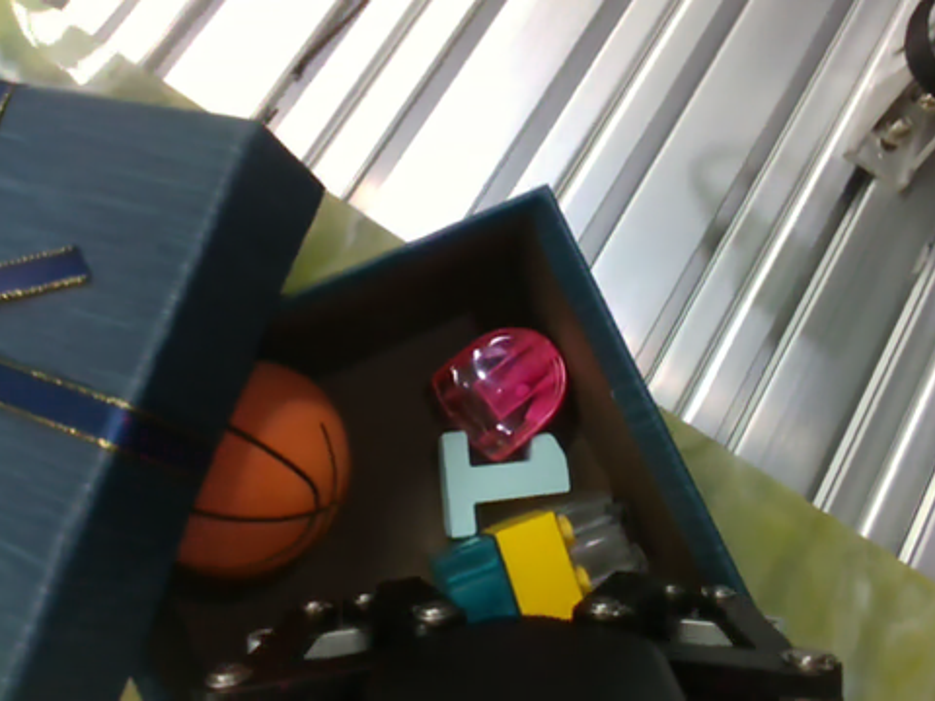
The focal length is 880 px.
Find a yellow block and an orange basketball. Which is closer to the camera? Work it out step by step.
Yellow block: at (532, 536), depth ≈ 26.4 cm
Orange basketball: at (277, 479), depth ≈ 23.0 cm
Comparison: 23.0 < 26.4
Closer: orange basketball
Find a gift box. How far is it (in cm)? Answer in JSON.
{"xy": [112, 215], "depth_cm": 20.5}
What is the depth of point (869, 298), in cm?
34.6
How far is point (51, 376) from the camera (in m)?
0.195
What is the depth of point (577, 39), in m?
0.340
